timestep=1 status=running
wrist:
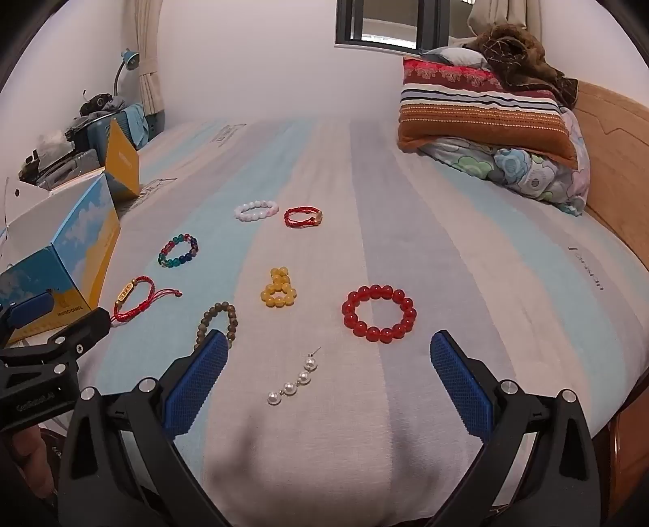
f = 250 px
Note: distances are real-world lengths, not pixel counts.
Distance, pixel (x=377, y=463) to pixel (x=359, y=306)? 0.159 metres
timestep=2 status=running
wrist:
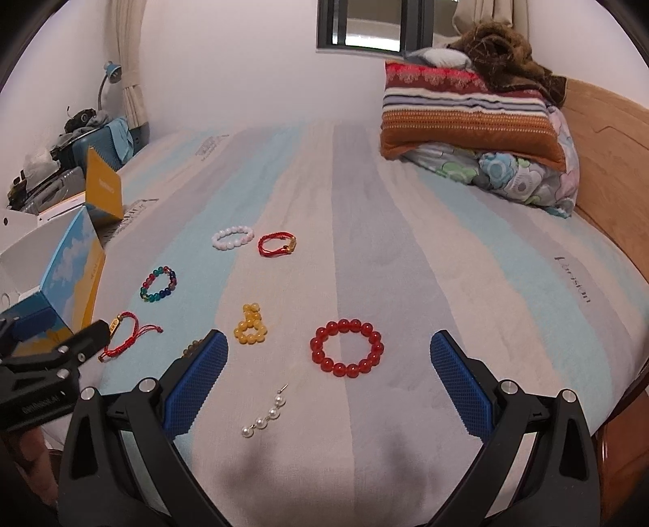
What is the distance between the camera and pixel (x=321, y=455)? 0.171 metres
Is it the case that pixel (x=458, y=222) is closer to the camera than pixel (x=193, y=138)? Yes
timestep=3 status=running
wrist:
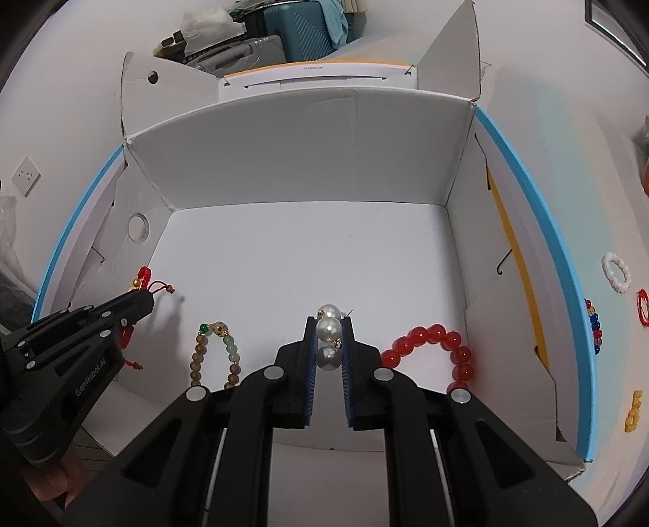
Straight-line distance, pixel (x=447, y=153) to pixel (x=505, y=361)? 0.168 metres
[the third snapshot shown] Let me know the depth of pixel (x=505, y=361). 0.112 metres
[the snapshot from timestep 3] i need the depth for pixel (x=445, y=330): 0.171 metres
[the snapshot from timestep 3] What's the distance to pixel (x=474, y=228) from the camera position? 0.169 metres
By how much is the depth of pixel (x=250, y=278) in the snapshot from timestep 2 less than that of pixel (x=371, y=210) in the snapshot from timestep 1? 0.099 metres
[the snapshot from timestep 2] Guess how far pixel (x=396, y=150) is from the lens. 0.803 metres
